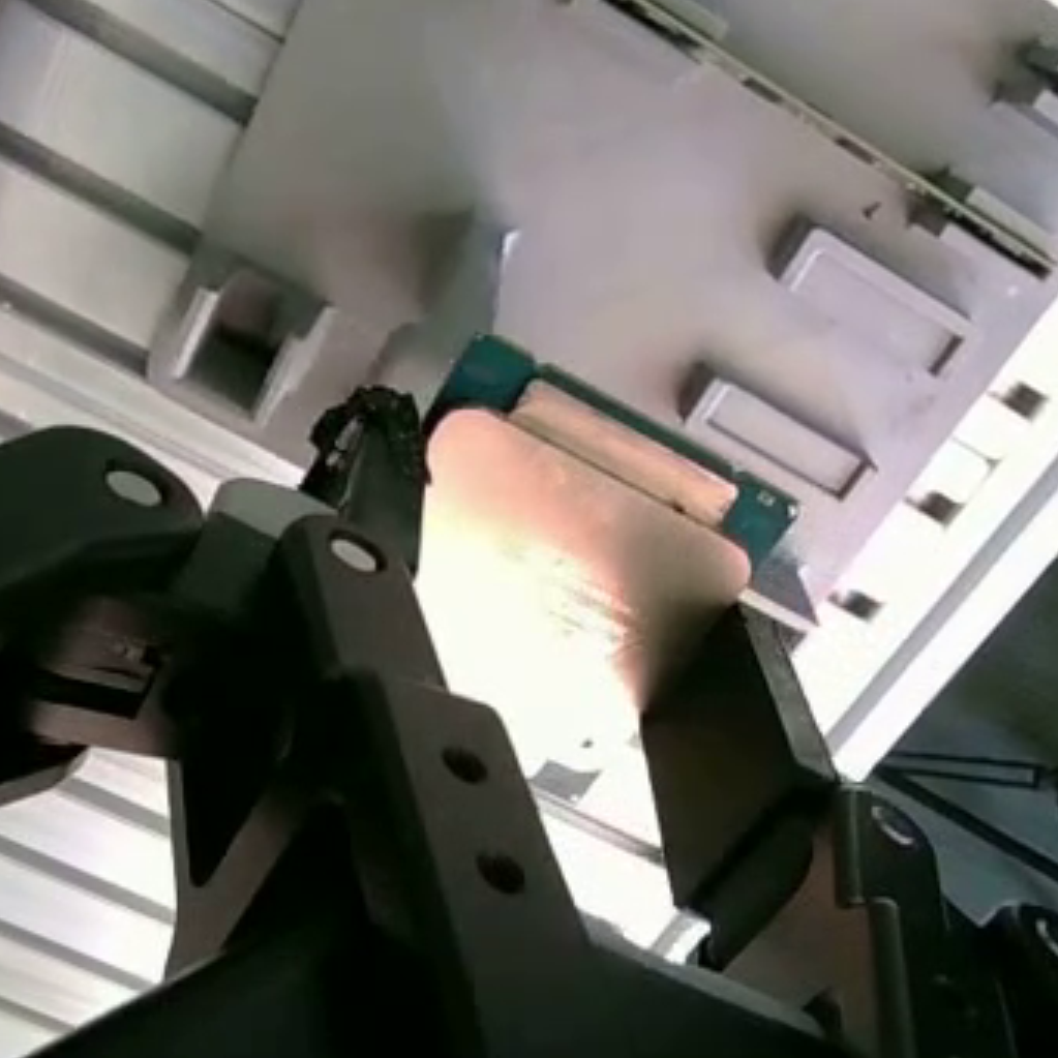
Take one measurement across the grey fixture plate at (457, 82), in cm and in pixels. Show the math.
Physical size ≈ 22.2 cm
Edge pixels: (266, 95), (1049, 302)
Size in pixels = sqrt((1049 - 266)^2 + (302 - 95)^2) = 810 px
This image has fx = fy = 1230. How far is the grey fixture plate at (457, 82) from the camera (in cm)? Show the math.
Depth = focal length * physical size / size in pixels = 1230 * 22.2 / 810 = 33.7 cm
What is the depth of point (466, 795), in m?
0.09
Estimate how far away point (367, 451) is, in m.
0.14
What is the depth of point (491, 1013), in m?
0.07
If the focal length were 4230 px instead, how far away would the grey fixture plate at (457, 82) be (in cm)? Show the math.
Depth = focal length * physical size / size in pixels = 4230 * 22.2 / 810 = 115.9 cm
